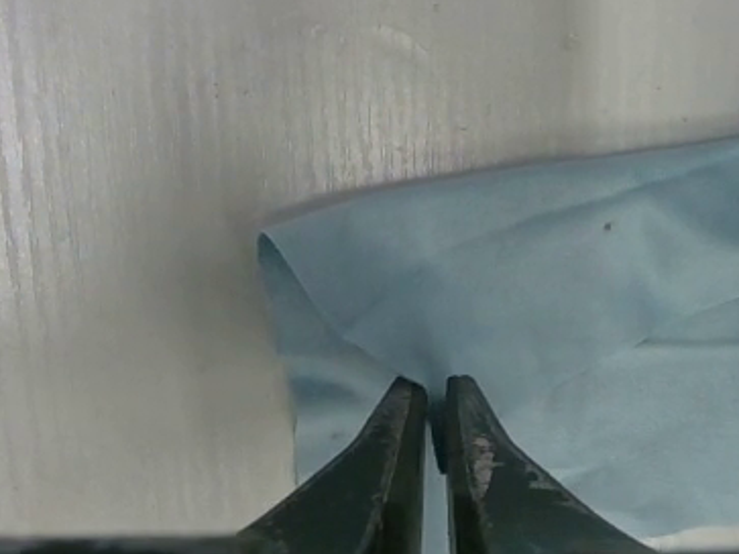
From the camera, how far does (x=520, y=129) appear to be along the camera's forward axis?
0.494ft

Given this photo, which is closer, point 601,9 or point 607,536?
point 607,536

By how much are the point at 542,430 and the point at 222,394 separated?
0.07 metres

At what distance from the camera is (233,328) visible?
0.484 feet

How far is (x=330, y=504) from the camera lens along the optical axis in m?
0.09

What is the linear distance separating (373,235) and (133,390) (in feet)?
0.17

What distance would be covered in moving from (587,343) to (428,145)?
5.5cm

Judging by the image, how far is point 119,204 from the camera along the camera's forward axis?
13.7cm

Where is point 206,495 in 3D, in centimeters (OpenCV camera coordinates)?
(-3.1, 4.2, 15.5)

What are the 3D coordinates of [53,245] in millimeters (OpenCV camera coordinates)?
(-52, -5, 137)

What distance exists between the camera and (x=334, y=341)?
0.496ft

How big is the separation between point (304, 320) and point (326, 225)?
0.02 meters

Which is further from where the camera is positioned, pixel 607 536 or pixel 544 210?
pixel 544 210

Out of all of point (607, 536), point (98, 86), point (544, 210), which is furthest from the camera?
point (544, 210)

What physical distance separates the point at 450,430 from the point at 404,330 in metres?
0.04

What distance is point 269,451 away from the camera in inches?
6.14

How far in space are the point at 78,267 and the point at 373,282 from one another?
0.167ft

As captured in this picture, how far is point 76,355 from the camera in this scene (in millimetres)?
142

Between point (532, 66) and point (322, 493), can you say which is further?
point (532, 66)

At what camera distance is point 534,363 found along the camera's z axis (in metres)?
0.16

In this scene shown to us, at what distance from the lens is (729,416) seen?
18.1cm

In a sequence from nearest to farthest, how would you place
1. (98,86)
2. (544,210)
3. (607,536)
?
1. (607,536)
2. (98,86)
3. (544,210)

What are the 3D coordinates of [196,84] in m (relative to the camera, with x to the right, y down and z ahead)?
(-0.028, -0.032, 0.135)
